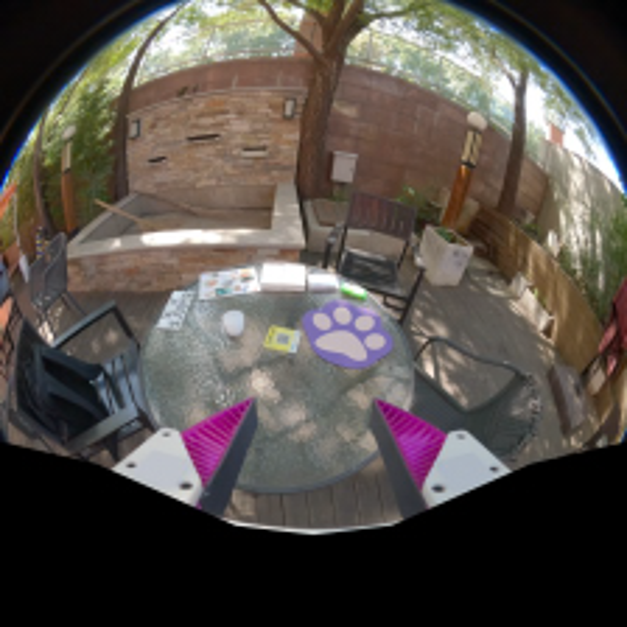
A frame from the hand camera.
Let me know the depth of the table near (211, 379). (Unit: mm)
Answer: The camera is 546 mm from the table near (211, 379).
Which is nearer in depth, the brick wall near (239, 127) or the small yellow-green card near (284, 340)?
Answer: The small yellow-green card is closer.
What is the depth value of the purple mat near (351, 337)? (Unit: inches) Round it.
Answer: Somewhere near 28 in.
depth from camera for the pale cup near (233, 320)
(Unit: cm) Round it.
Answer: Roughly 66 cm.
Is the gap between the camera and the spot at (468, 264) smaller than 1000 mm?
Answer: no
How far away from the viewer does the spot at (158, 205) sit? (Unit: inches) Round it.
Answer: Approximately 112 in.
